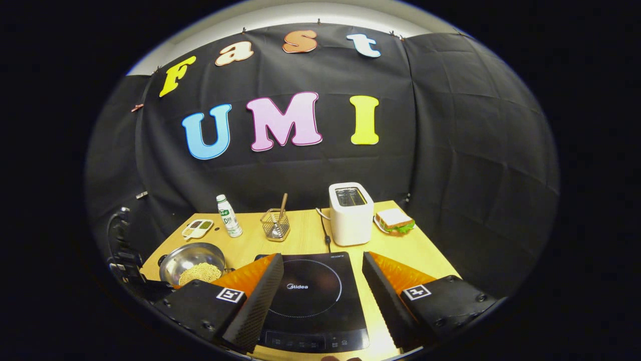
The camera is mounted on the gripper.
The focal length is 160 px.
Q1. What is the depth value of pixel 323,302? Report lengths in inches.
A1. About 9.4 in.

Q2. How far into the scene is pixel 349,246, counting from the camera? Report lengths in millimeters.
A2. 482 mm from the camera.

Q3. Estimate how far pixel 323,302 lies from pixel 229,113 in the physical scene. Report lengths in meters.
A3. It comes to 0.963 m.

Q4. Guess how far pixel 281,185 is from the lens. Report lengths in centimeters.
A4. Its depth is about 85.4 cm.

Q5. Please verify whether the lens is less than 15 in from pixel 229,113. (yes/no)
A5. No.

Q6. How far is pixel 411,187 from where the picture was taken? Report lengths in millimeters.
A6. I'd say 925 mm.

